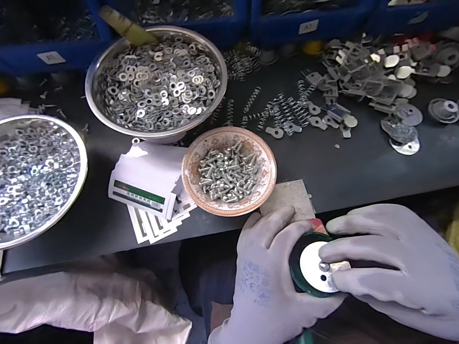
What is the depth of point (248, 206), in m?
0.269
